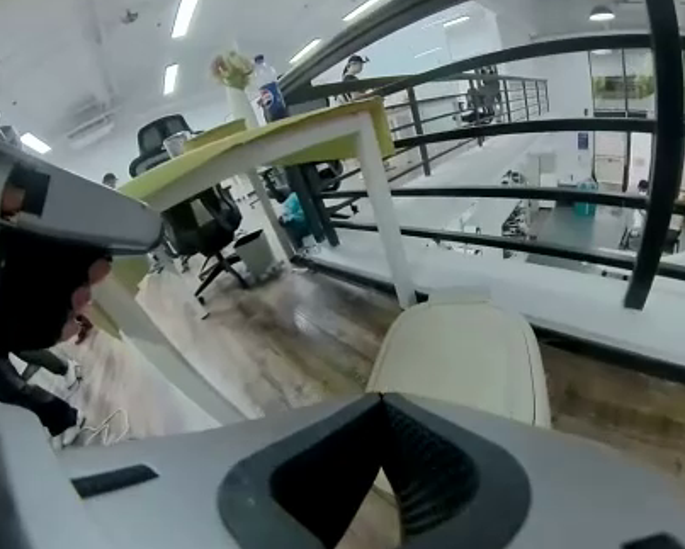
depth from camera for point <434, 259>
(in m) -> 1.050 meters
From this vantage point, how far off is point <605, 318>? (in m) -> 0.483 meters
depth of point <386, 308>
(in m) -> 1.042 meters
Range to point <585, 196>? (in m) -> 0.443 meters
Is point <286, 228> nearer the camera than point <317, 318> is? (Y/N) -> N
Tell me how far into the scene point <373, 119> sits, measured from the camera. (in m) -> 0.645 meters
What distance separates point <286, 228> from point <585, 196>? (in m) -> 1.573 meters
